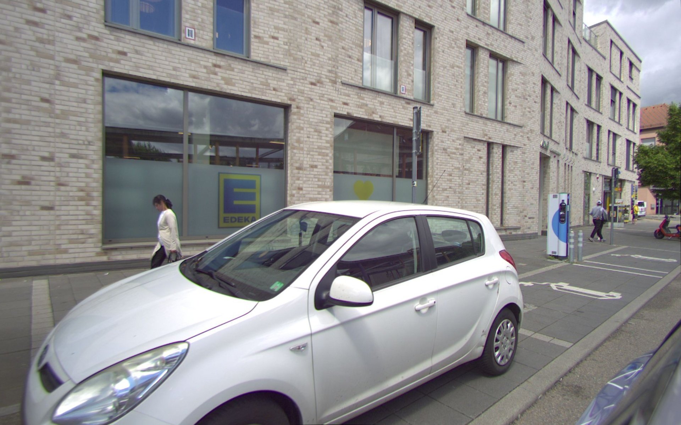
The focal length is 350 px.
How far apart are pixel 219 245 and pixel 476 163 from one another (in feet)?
39.1

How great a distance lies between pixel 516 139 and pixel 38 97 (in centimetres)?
1496

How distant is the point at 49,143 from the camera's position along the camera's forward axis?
6.21m

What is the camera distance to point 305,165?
9063 mm

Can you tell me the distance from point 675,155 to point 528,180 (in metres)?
8.34

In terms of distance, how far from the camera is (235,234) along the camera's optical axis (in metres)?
3.04

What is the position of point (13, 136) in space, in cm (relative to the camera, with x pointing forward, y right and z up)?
(593, -543, 117)

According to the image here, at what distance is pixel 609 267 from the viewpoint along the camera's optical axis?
8.65 meters

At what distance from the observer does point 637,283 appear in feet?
22.7

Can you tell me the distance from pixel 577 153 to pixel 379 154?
1712 centimetres

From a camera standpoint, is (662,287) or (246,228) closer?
(246,228)

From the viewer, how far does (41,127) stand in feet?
20.2

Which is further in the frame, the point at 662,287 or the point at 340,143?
the point at 340,143

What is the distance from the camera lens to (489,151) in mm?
13889

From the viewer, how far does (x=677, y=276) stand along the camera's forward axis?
785cm

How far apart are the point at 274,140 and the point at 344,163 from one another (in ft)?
7.57

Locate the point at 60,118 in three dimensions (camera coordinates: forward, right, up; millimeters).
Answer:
(6274, -4910, 1546)

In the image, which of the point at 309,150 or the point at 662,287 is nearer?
the point at 662,287

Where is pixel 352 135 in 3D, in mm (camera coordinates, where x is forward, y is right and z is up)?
(10419, 490, 2076)

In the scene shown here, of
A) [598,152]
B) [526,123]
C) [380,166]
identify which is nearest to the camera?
[380,166]

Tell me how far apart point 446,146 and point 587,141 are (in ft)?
56.2

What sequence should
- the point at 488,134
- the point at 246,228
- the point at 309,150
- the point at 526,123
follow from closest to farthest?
the point at 246,228
the point at 309,150
the point at 488,134
the point at 526,123

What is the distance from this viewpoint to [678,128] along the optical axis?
17165 mm
